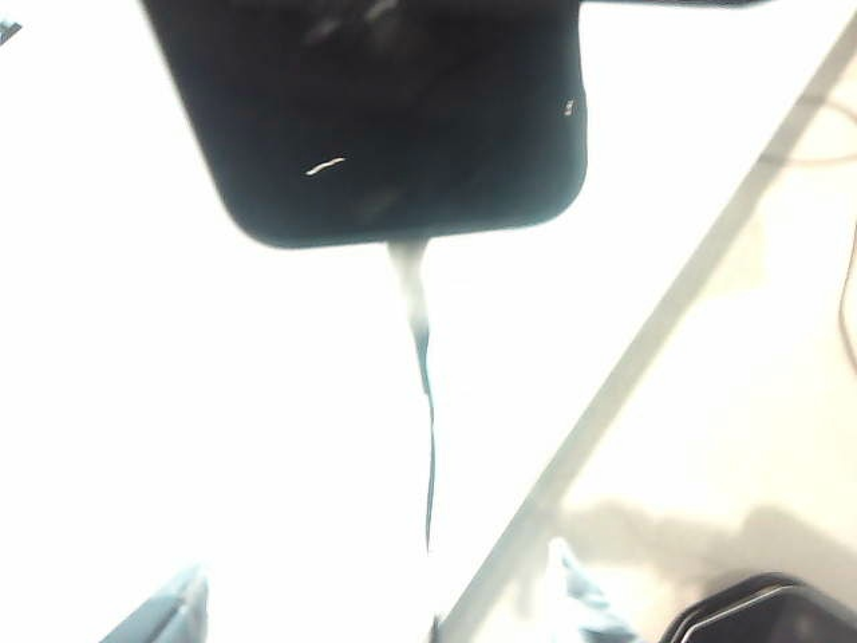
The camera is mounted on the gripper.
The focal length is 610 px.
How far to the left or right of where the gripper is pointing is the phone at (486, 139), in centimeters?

I'd say 3.4 centimeters right.

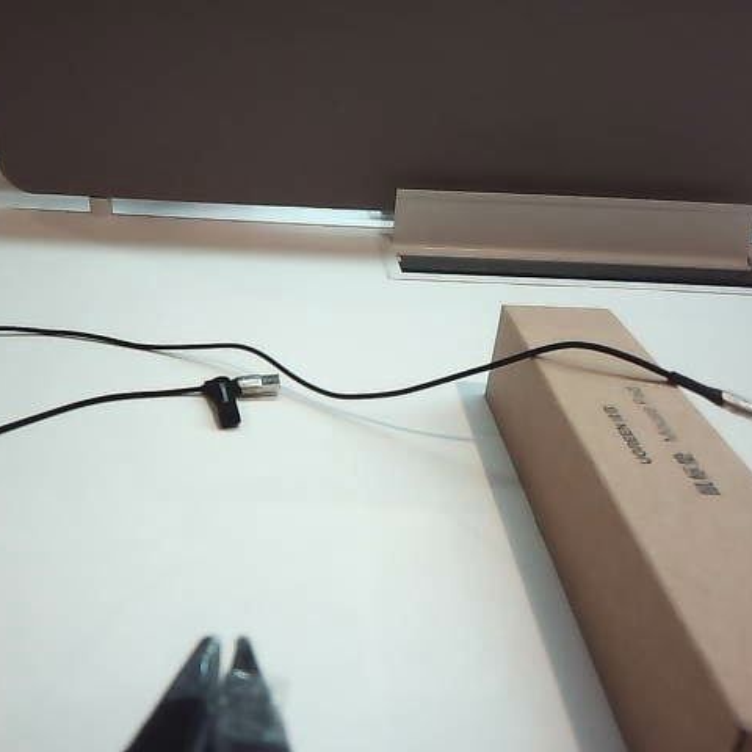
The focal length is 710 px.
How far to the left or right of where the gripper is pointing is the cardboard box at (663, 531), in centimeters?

I'd say 14.1 centimeters right.

